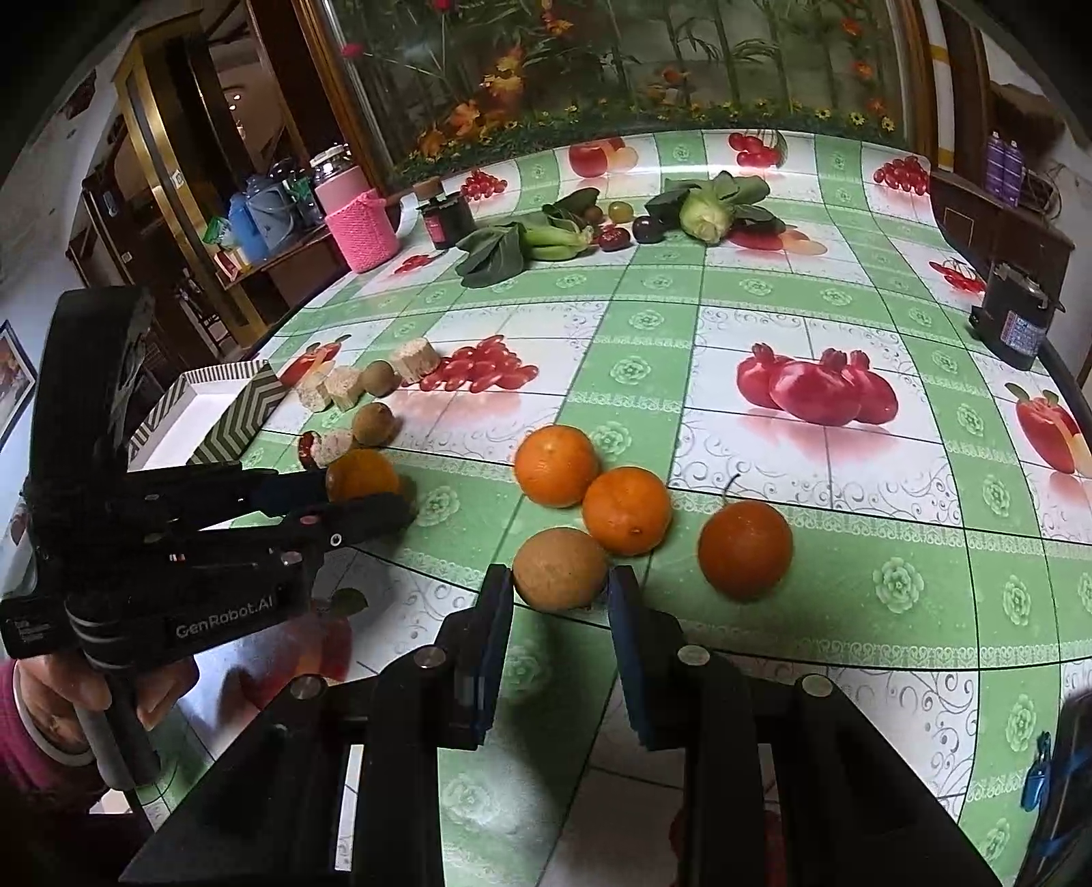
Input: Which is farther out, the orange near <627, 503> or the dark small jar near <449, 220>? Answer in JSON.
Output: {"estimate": "dark small jar"}
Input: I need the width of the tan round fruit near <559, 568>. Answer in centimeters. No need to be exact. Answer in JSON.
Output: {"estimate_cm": 3}
